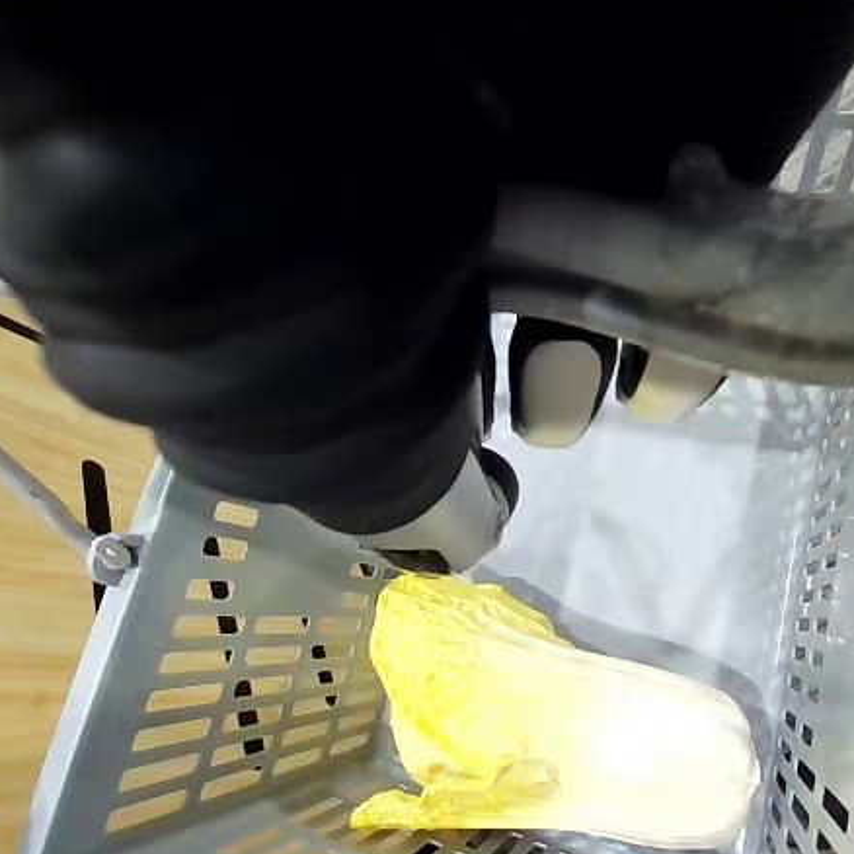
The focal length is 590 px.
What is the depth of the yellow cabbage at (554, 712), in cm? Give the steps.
True size ≈ 18.7 cm
Edges: (388, 702), (748, 724)
Size in pixels = √((748 - 388)² + (724 - 702)²) = 361 px
Depth = focal length × true size / size in pixels = 590 × 18.7 / 361 = 30.6 cm
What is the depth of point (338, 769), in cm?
33.3
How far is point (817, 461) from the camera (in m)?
0.319
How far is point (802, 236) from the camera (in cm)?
6.3
